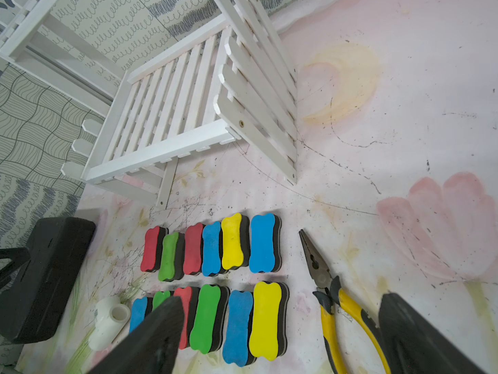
Query: How far away is the green eraser at (x=171, y=272) from the hand's fingertips?
[A] 80 centimeters
[B] 33 centimeters
[C] 21 centimeters
[D] 51 centimeters
Result: B
Query: how should the end effector move to reach the blue eraser at (x=237, y=355), relative to itself
[A] left 5 centimeters, then down 20 centimeters, then forward 9 centimeters
[B] left 5 centimeters, then up 20 centimeters, then forward 9 centimeters
[C] right 5 centimeters, then down 20 centimeters, then forward 9 centimeters
[D] right 5 centimeters, then up 20 centimeters, then forward 9 centimeters
Result: A
Query: From the tips of the fingers, how far forward along the approach axis is the pliers at (x=331, y=293)?
[A] 5 centimeters
[B] 10 centimeters
[C] 21 centimeters
[D] 43 centimeters
Result: B
